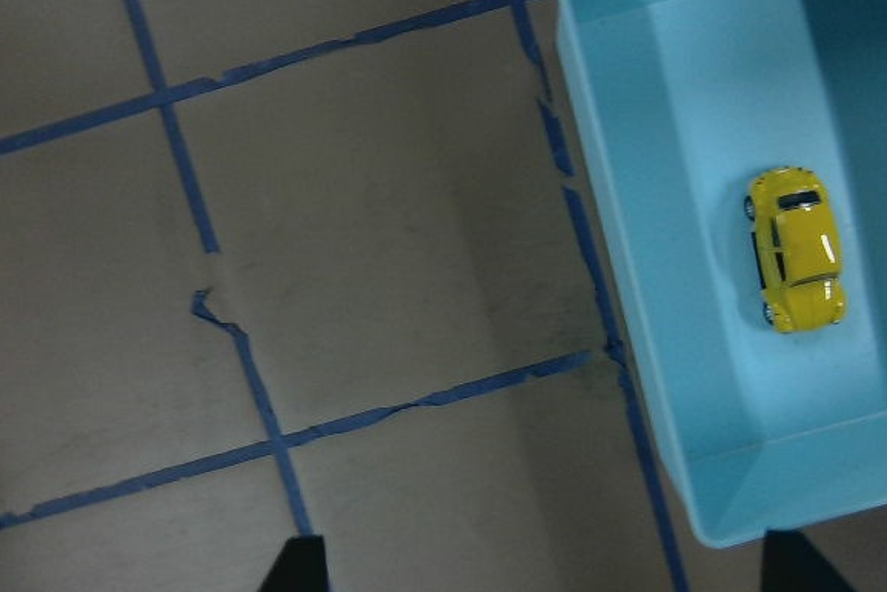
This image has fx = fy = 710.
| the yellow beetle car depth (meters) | 0.436 |
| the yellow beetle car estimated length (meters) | 0.104 |
